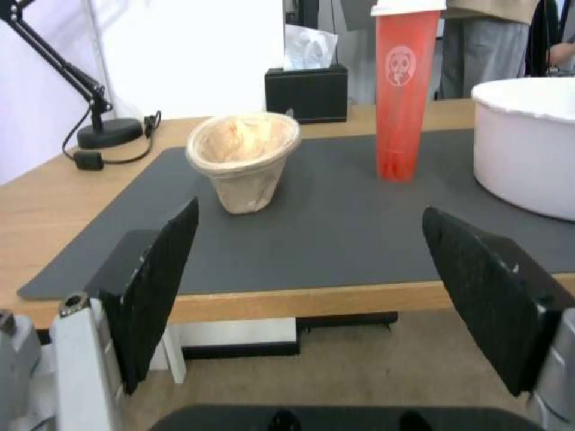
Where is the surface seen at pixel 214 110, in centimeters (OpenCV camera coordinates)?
(-21.3, -23.8, 86.2)

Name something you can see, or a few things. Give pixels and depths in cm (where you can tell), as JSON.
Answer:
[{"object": "red drink cup", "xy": [402, 90], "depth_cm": 37.5}, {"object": "beige lidded bowl", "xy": [244, 158]}]

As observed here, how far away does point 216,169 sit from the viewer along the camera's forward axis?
0.32 m

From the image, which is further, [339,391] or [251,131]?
[339,391]

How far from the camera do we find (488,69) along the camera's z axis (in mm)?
1096

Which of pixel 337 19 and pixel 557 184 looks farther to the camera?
pixel 337 19

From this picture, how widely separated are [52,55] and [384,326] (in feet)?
4.37

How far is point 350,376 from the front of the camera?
3.681ft

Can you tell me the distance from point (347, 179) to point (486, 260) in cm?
35.8

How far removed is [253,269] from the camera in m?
0.29

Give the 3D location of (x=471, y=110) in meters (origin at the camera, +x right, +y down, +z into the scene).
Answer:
(0.467, -0.201, 0.722)

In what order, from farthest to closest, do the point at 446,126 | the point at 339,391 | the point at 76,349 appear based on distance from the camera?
the point at 339,391 → the point at 446,126 → the point at 76,349

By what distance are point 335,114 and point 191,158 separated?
0.46m

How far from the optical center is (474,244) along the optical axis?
0.09 meters

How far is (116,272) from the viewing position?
0.275 ft

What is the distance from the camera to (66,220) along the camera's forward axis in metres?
0.39

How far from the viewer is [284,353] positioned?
4.003 feet

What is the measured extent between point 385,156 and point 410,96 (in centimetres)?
6.9
